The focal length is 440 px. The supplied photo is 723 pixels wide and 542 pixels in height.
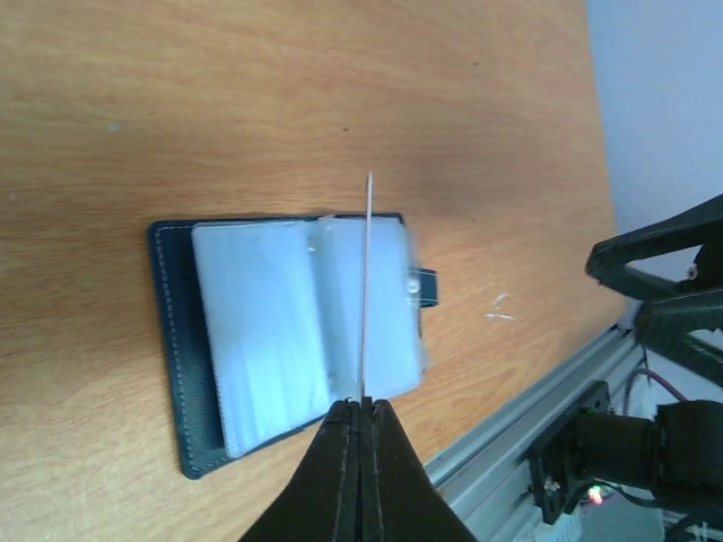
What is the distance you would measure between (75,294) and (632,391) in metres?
0.677

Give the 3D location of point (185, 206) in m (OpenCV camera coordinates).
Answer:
(-0.073, -0.026, 0.186)

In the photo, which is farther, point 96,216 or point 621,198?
point 621,198

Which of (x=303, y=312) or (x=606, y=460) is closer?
(x=303, y=312)

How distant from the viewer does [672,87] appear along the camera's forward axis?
59.0 cm

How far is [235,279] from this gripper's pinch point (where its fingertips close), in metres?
0.112

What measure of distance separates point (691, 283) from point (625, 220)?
517 mm

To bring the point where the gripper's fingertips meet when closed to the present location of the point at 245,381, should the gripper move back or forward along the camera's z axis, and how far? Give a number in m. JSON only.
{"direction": "forward", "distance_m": 0.092}

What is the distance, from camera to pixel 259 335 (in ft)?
0.637

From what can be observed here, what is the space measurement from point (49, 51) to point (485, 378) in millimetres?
325

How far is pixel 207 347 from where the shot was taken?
17.9 centimetres

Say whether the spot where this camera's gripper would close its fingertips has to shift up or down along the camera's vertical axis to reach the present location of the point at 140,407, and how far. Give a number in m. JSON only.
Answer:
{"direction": "down", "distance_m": 0.019}

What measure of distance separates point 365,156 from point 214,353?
0.149 m

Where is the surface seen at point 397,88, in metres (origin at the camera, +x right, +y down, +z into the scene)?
(0.026, -0.120, 0.295)

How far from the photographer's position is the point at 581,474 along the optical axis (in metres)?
0.411

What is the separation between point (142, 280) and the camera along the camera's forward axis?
0.171 metres

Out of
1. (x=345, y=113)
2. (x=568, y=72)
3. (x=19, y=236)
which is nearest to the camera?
(x=19, y=236)

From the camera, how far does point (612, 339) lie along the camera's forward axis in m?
0.577

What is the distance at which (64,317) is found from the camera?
0.152m

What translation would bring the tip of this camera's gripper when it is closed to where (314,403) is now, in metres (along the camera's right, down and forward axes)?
(-0.022, 0.032, 0.119)

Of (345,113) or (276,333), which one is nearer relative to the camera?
(276,333)

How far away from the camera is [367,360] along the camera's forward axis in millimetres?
227

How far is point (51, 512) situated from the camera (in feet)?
0.475

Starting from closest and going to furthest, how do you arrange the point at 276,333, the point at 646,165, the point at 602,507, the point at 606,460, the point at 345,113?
the point at 276,333
the point at 345,113
the point at 606,460
the point at 602,507
the point at 646,165

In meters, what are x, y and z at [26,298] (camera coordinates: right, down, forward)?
(-0.110, 0.010, 0.145)

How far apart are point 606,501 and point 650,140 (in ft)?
1.562

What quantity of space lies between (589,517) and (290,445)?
1.323ft
